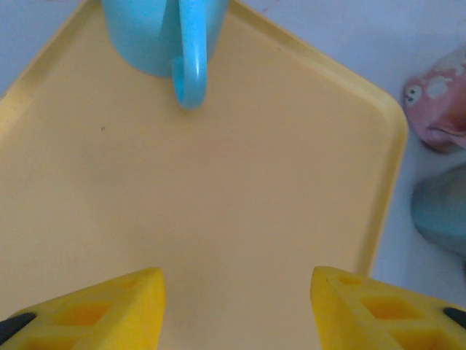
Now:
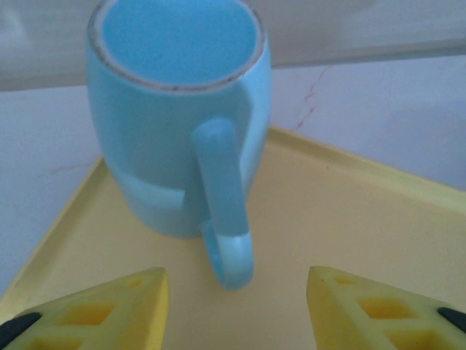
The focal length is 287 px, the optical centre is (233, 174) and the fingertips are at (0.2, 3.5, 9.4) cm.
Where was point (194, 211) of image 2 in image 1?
[168, 42]
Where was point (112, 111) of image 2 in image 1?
out of view
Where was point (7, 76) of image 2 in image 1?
out of view
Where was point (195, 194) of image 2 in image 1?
[172, 20]
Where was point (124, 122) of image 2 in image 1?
out of view
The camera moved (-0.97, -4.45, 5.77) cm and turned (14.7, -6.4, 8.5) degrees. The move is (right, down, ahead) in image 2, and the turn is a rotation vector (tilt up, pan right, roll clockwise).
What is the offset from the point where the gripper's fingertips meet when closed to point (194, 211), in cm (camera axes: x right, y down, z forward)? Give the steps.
In image 1: (168, 42)
Lens distortion: small
Without the rotation = (168, 42) rotated by (-14.7, 6.4, -8.5) degrees = (193, 132)
Disparity in y = 132 - 211 = -79 px
Pixels from centre = 132 - 174 = -42 px
Depth = (focal length * move down - pixels from centre * move ahead) / disparity = (287 * (-4.45) - (-42) * 5.77) / (-79) = (-1277.15 - (-242.34)) / (-79) = -1034.81 / (-79) = 13.1 cm
Right of the camera = (x - centre x) * depth / focal length = (194 - 233) * 13.1 / 287 = -1.8 cm
Down from the camera = (y - centre y) * depth / focal length = (211 - 174) * 13.1 / 287 = 1.7 cm
Offset = (right, down, depth) - fingertips = (-1.8, 1.7, 13.1) - (0.2, 3.5, 9.4) = (-2.0, -1.8, 3.7) cm
Is that point where the fingertips would close? no
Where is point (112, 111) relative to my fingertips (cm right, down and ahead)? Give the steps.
In image 1: out of view, so can't triangulate
Estimated depth: about 9.0 cm
Right of the camera = (x - centre x) * depth / focal length = (112 - 233) * 9.0 / 287 = -3.8 cm
Down from the camera = (y - centre y) * depth / focal length = (111 - 174) * 9.0 / 287 = -2.0 cm
Offset = (right, down, depth) - fingertips = (-3.8, -2.0, 9.0) - (0.2, 3.5, 9.4) = (-4.0, -5.5, -0.4) cm
Is that point where the fingertips would close? no
